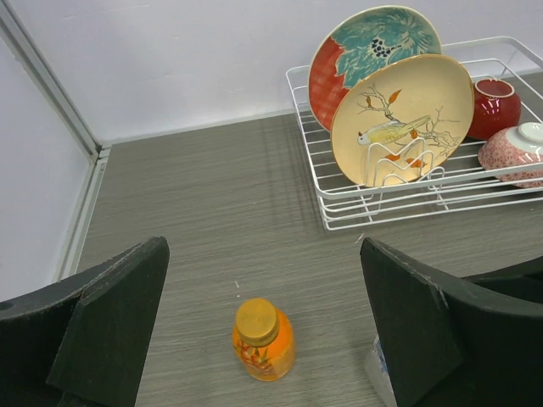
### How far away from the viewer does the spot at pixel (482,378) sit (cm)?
Approximately 6.8 cm.

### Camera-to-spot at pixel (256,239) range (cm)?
Around 49.9 cm.

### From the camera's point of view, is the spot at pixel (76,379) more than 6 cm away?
Yes.

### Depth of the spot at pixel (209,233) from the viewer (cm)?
51.5 cm or so.

